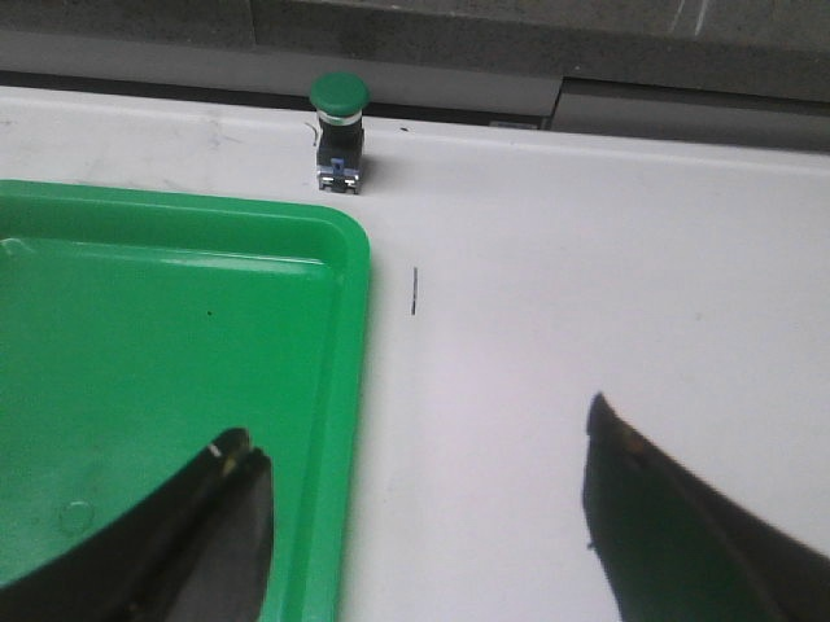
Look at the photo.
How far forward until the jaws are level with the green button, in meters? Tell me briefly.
0.325m along the approach axis.
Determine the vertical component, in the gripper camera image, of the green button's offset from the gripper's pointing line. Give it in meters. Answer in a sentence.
Offset is 0.049m up.
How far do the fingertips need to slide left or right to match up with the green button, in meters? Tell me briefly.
0.051m left to line up with the green button.
